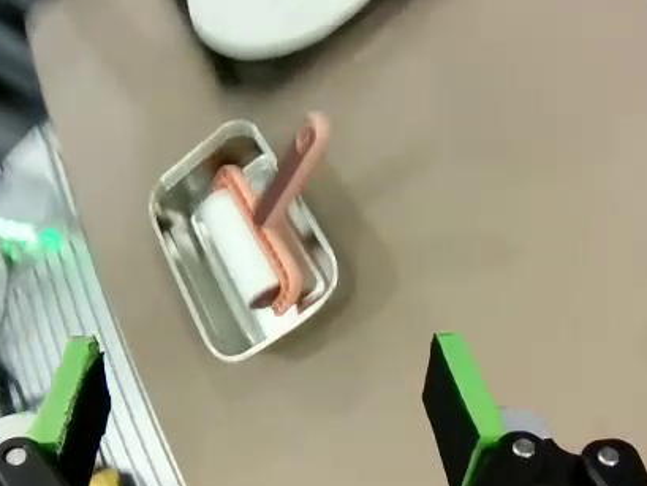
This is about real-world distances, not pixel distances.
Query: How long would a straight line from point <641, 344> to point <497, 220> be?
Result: 14.5 cm
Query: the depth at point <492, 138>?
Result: 44.4 cm
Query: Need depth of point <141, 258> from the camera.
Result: 56.5 cm
